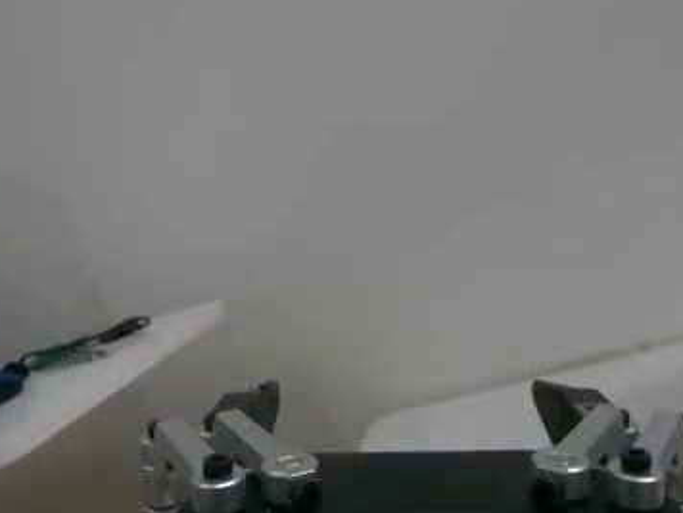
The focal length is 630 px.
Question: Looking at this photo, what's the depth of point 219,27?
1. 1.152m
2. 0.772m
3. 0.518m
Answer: 2

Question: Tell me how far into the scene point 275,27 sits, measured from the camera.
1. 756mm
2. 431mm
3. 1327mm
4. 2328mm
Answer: 1

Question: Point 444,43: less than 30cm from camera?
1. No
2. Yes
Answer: 1

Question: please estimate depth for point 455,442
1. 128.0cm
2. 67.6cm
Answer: 2

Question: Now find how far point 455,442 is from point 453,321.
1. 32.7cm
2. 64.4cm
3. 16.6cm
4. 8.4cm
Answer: 3

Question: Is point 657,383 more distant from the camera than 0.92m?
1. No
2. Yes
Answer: 1

